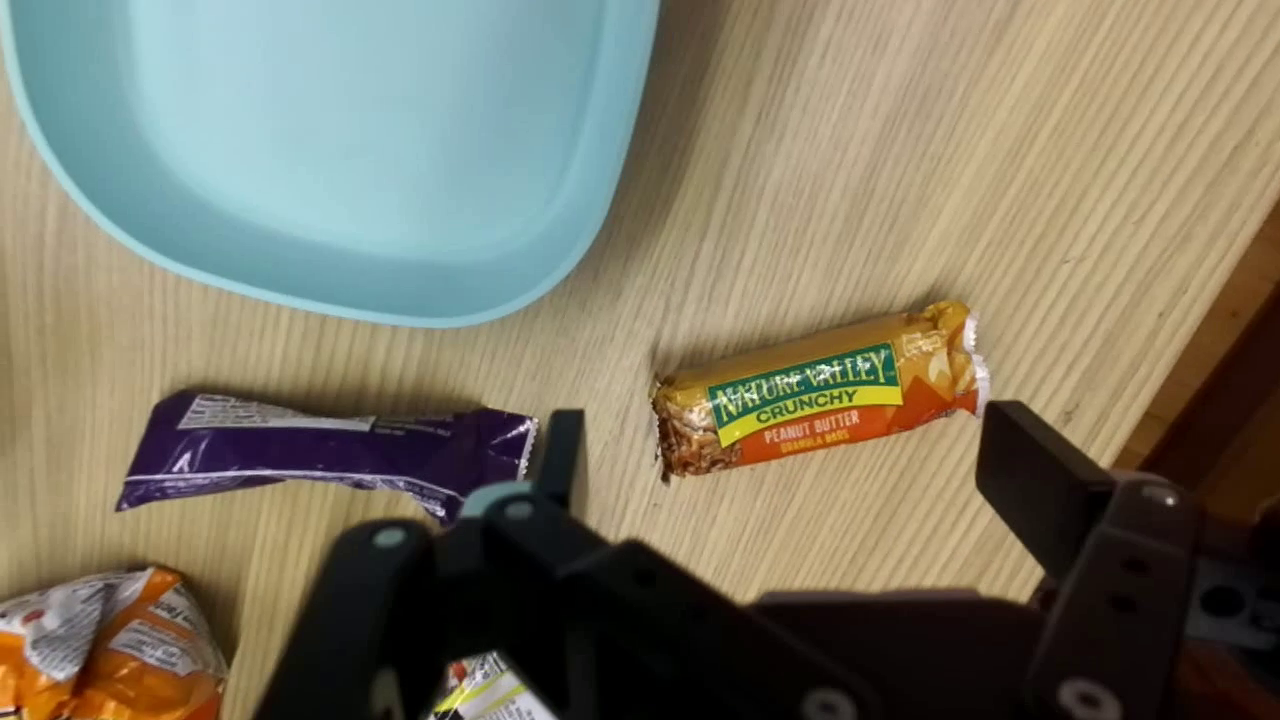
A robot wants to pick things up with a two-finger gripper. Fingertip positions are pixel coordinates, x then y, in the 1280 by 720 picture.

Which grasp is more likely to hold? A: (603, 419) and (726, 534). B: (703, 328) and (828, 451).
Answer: B

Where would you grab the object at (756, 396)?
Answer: [[725, 320], [866, 446]]

